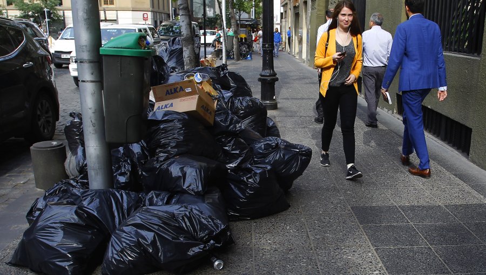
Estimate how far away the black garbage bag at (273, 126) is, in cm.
635.5
